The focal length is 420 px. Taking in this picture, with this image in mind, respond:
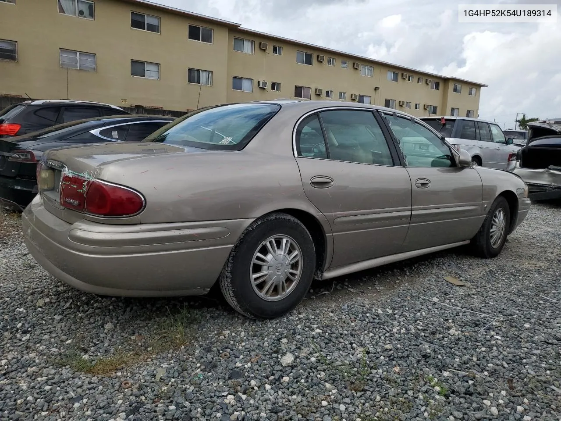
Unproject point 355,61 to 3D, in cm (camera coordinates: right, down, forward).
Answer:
(523, -1038, 2892)

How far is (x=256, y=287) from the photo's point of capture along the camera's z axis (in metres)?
2.61

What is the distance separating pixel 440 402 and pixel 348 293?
1.34m

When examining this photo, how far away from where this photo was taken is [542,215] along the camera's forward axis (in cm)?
723

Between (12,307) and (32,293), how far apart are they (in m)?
0.23

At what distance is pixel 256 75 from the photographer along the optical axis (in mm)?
24250

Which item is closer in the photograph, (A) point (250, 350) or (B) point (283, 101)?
(A) point (250, 350)

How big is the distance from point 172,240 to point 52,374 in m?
0.89

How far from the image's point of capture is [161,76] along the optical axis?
20578mm

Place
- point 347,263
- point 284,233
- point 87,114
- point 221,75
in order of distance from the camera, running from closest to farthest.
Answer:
point 284,233 < point 347,263 < point 87,114 < point 221,75

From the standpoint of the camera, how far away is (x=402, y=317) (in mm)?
2867

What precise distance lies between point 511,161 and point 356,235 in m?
9.44

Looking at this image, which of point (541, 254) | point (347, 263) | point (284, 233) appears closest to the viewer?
point (284, 233)

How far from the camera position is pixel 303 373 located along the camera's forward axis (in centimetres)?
218

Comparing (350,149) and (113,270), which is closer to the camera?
(113,270)

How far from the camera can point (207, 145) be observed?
273cm

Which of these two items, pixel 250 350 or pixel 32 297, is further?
pixel 32 297

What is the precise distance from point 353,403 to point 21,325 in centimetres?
204

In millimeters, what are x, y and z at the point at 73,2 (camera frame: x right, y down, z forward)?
(-8906, -8944, 17891)

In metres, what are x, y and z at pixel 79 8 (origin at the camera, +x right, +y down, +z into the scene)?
(-8.74, -8.76, 18.09)

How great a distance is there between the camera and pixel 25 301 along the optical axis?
289 centimetres

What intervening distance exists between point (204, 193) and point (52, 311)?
4.64 ft

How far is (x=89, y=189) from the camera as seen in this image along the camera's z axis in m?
2.17
